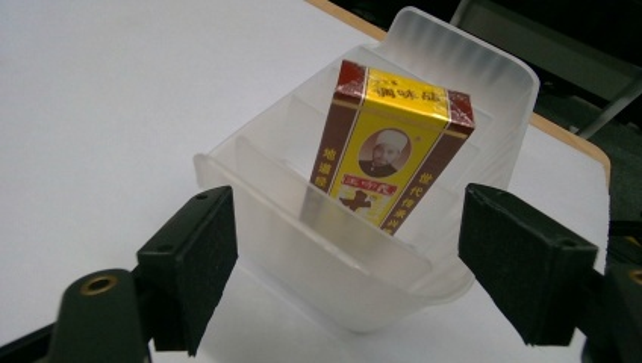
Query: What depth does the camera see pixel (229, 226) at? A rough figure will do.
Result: 9 cm
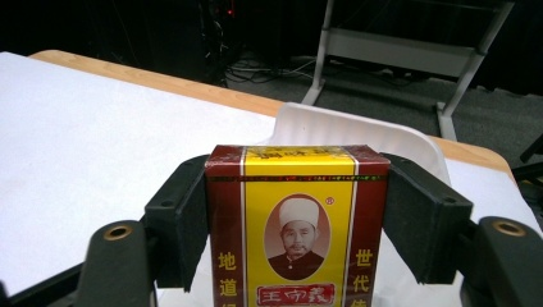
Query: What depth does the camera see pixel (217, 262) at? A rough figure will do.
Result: 9 cm
